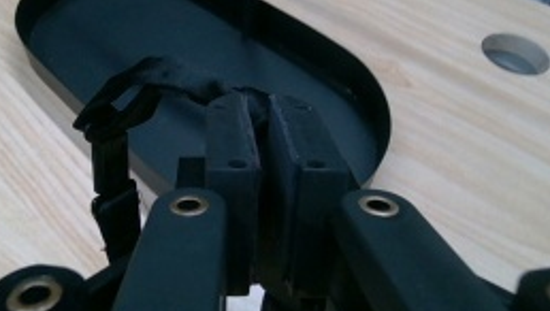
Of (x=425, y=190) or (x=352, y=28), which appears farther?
(x=352, y=28)

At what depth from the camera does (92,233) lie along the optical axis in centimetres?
24.8

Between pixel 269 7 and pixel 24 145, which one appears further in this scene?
pixel 269 7

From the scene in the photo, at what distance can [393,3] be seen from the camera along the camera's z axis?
40.4cm

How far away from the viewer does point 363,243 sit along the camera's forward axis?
0.222 ft

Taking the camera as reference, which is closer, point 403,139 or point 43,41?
point 403,139

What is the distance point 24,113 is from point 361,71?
226 millimetres

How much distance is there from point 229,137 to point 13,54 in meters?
0.312

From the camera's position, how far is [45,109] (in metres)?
0.296

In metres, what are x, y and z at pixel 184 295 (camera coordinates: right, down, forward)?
(-0.011, 0.016, 0.055)

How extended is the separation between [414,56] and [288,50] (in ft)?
0.319

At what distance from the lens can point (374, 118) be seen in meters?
0.305

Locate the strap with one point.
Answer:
(116,171)

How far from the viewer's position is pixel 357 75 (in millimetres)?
312

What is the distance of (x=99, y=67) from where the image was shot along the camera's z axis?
32.3cm

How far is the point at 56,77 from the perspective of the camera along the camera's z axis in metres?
0.277

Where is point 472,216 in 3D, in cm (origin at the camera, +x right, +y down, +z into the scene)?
(11.0, 3.4, 28.1)

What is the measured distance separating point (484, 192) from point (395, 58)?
0.121m
